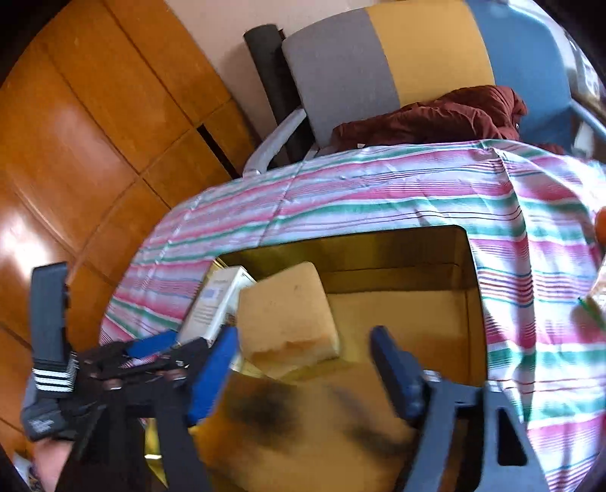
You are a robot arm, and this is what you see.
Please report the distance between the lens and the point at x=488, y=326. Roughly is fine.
~13 cm
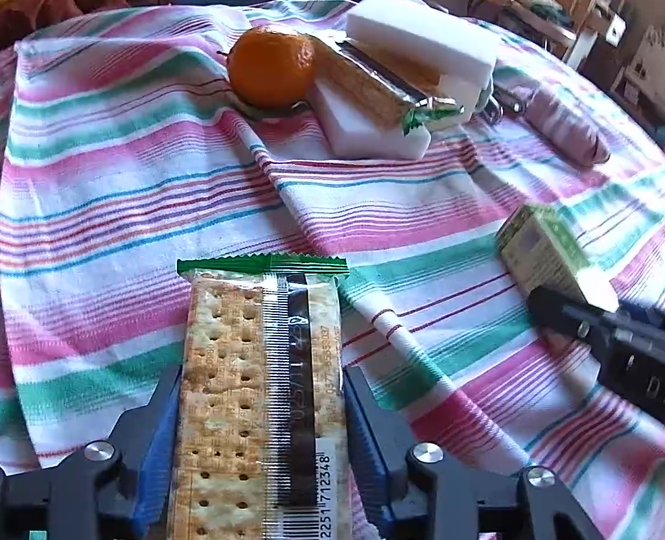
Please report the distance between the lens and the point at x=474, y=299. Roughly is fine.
~17 cm
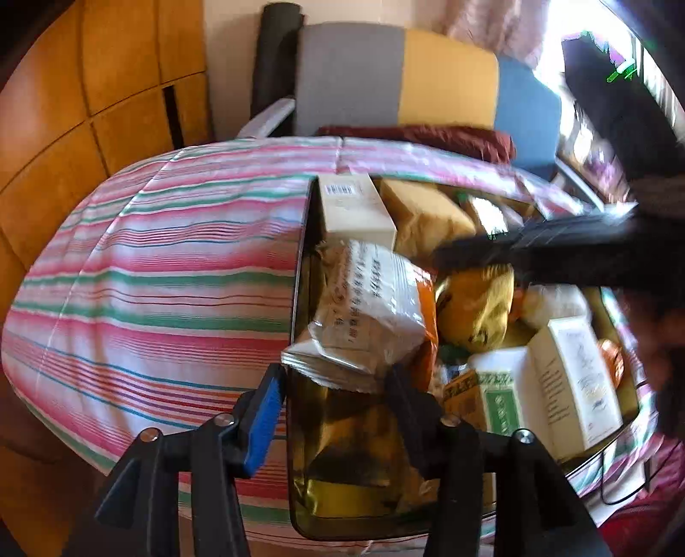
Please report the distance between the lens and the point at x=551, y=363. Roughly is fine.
~13 cm
